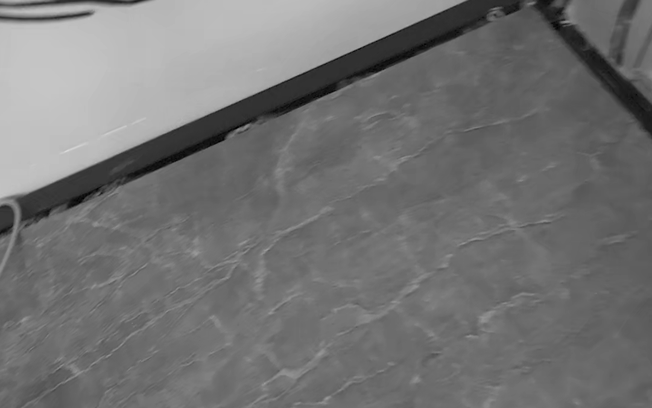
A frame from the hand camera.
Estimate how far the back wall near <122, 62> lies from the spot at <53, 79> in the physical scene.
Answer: 1.9 in
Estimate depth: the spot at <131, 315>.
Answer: 10.1 in
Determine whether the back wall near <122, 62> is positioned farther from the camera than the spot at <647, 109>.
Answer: no
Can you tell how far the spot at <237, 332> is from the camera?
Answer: 10.0 in
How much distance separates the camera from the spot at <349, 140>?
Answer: 12.2 in
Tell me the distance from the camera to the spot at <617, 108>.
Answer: 12.5 in
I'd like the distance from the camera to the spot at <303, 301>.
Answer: 10.4 in
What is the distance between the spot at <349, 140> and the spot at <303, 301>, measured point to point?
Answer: 4.6 in
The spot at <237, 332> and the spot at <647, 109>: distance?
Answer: 13.7 in
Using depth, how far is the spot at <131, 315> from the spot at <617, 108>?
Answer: 14.0 in
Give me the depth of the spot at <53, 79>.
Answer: 9.8 in
